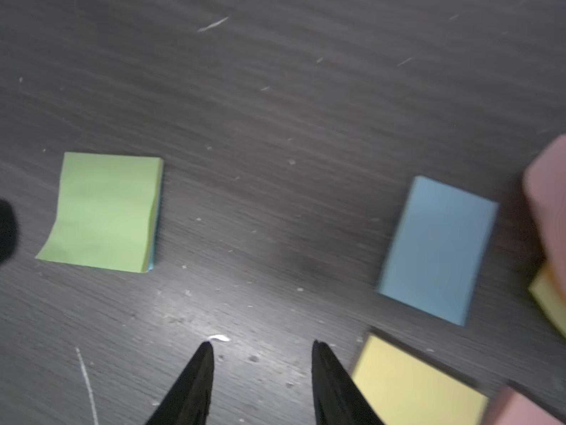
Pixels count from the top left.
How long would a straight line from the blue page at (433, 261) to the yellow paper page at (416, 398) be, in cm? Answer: 8.0 cm.
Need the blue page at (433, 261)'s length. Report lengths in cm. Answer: 7.7 cm.
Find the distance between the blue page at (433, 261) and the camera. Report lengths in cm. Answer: 15.4 cm.
